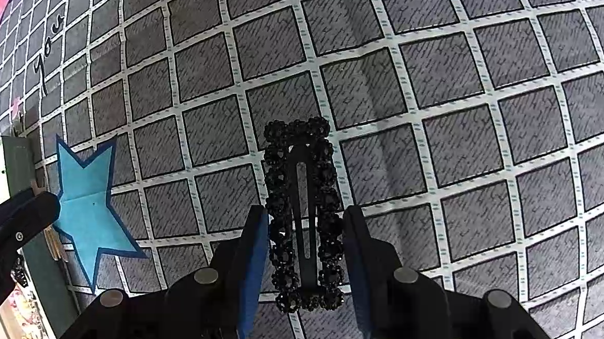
To grasp the black beaded hair clip, the gripper must open about 1 inch.
Seen from the camera, the black beaded hair clip lies at a depth of 5 inches.
